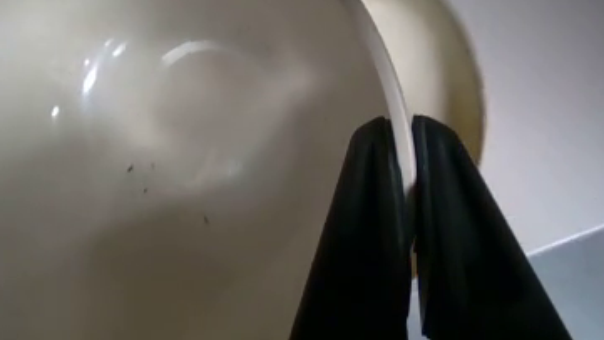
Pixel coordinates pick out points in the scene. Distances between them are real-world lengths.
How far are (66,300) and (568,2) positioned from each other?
0.657 feet

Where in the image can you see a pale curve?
[447, 59]

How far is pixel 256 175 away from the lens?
0.574ft

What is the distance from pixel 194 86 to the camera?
0.18 metres

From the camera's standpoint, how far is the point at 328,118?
0.513 ft

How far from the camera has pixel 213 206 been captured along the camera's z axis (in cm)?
17.9

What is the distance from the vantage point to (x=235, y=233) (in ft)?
0.58

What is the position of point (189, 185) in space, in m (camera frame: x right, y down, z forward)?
(-0.036, 0.005, 0.181)

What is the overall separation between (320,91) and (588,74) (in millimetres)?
107

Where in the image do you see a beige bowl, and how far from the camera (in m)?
(97, 134), 0.182 m

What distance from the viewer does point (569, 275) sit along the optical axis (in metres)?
0.55

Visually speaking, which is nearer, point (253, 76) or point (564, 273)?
point (253, 76)

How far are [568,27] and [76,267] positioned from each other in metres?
0.19

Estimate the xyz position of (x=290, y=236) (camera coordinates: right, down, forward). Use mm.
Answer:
(-3, 20, 169)

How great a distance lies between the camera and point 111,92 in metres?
0.18

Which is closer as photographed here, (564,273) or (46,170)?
(46,170)

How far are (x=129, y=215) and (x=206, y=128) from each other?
0.120 ft

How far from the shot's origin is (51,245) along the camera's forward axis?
174 millimetres
